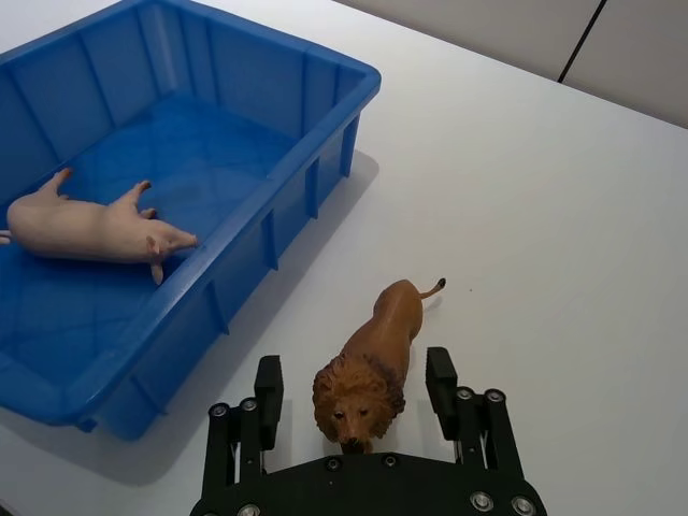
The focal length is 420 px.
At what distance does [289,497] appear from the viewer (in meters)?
0.103

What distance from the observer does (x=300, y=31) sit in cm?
43.1

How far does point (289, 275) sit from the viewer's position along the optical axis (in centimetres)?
25.0

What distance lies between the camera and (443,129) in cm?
35.4

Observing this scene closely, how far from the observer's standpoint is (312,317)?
9.23 inches

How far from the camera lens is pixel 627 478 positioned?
0.200 m

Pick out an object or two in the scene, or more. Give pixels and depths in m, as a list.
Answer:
- blue box (324, 76): 0.271 m
- brown lion doll (376, 356): 0.160 m
- pale pink pig doll (92, 229): 0.215 m

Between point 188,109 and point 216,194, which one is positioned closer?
point 216,194

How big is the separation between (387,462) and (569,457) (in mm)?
141

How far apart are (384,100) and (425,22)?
0.156 meters

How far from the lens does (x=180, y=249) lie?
0.797ft

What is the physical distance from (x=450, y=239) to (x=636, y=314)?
0.122 metres

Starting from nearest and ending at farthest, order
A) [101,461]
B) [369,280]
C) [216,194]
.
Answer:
[101,461]
[369,280]
[216,194]

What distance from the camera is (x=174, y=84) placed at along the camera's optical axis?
1.087ft

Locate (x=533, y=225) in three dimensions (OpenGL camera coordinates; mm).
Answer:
(136, 23, -297)

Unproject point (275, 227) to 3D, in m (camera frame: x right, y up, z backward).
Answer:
(-0.034, 0.016, -0.223)

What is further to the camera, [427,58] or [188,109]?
[427,58]

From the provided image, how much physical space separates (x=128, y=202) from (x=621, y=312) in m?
0.297
